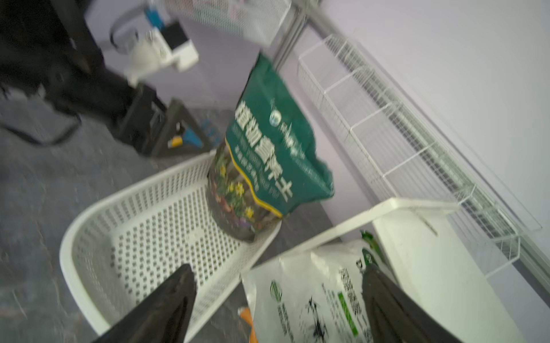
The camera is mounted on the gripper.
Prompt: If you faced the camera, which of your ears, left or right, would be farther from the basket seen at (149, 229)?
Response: left

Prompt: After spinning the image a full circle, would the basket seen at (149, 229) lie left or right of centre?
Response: left

